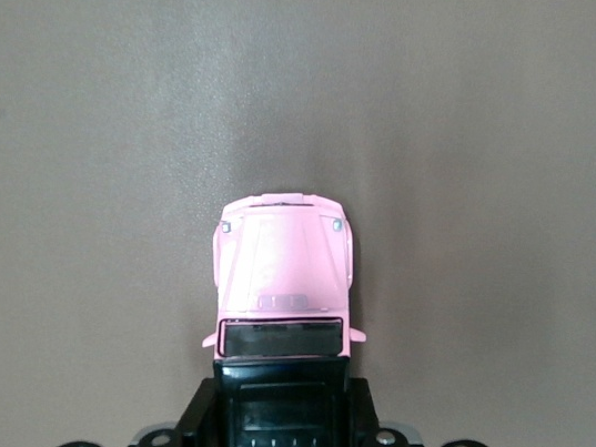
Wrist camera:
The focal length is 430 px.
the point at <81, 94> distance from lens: 17 centimeters
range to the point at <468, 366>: 18 centimeters
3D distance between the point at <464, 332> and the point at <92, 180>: 16 centimeters
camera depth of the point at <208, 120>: 17 centimeters
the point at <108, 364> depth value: 18 centimeters
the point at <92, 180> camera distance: 17 centimeters
